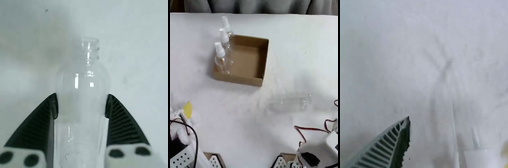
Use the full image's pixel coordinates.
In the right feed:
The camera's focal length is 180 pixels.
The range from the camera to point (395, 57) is 200 millimetres.
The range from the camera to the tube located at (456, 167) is 158 millimetres.
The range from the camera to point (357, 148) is 167 millimetres.
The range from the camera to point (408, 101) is 183 millimetres.
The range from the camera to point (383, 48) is 203 millimetres.
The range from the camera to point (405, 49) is 203 millimetres.
